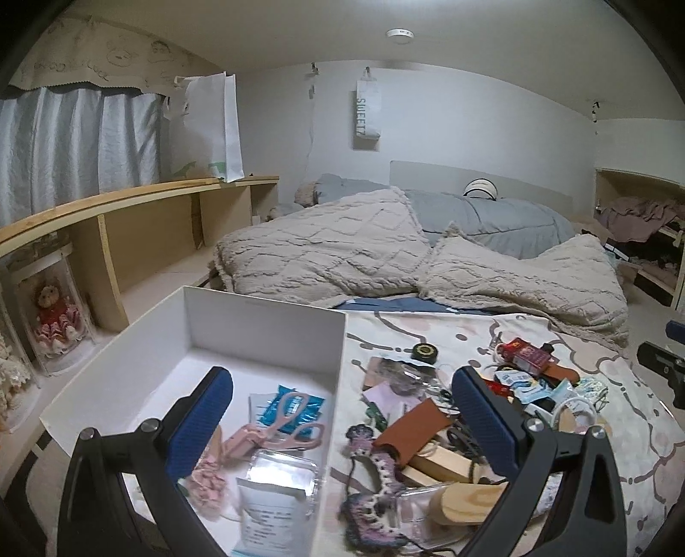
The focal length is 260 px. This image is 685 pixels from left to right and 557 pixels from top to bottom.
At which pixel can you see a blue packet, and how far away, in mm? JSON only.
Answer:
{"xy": [296, 405], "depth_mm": 283}

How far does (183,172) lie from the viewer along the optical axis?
692 millimetres

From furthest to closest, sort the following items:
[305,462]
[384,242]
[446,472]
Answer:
[384,242]
[305,462]
[446,472]

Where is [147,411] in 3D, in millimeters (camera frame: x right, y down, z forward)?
(-260, 159, 260)

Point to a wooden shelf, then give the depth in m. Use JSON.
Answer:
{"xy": [129, 223], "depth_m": 0.596}

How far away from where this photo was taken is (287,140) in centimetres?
114.2

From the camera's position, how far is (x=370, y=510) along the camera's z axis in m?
0.178

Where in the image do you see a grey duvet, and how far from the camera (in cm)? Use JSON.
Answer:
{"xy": [492, 219], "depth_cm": 87.2}

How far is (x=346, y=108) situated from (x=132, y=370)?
4.284 feet

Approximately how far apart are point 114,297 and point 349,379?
18.43 inches

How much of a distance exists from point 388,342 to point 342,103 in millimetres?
1153

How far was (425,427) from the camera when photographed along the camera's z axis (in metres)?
0.264

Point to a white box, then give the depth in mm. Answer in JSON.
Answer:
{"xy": [266, 326], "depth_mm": 370}

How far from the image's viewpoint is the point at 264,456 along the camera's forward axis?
0.242 m

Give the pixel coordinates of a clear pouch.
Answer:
(285,476)

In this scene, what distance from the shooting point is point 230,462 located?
0.230 m

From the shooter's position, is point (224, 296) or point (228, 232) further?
point (228, 232)

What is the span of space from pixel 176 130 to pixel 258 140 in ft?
1.990

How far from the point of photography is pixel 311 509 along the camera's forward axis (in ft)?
0.585

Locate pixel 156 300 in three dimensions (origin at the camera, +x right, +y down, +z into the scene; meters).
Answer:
(-0.461, 0.016, 0.546)

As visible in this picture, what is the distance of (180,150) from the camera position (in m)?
0.655

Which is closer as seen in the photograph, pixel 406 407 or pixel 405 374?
pixel 406 407

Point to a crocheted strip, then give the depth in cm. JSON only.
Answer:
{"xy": [368, 480], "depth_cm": 23.2}
